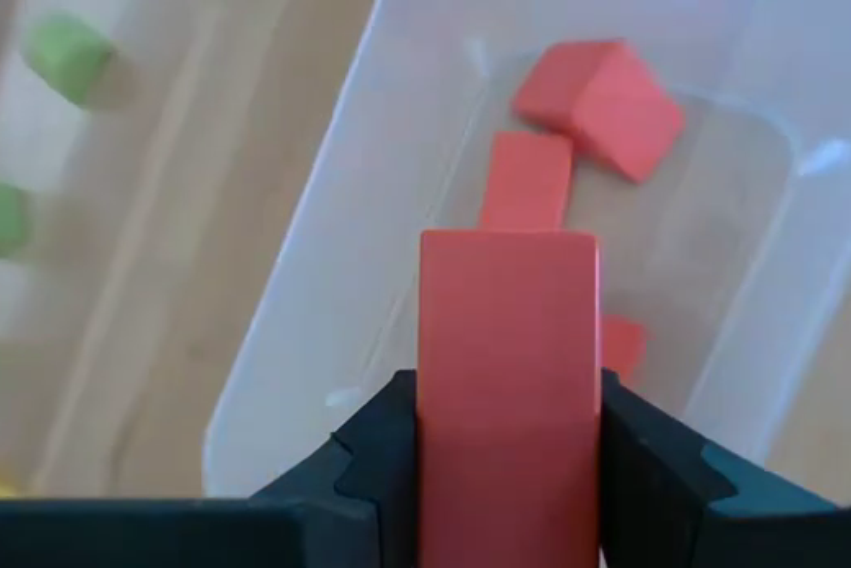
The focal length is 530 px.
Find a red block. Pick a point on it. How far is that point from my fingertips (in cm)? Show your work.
Where the fingertips would meet: pixel (490, 391), depth ~ 11.0 cm
Red block: pixel (509, 328), depth ~ 8.2 cm
Forward = object depth - fingertip depth = 8.2 - 11.0 = -2.8 cm
Right of the fingertips ~ 0.0 cm
Down from the fingertips ~ -1.4 cm
Total distance = sqrt(forward**2 + right**2 + down**2) = sqrt((-2.8)**2 + 0.0**2 + (-1.4)**2) = 3.1 cm
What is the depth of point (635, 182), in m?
0.200
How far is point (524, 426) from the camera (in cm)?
8.1
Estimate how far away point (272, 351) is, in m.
0.238
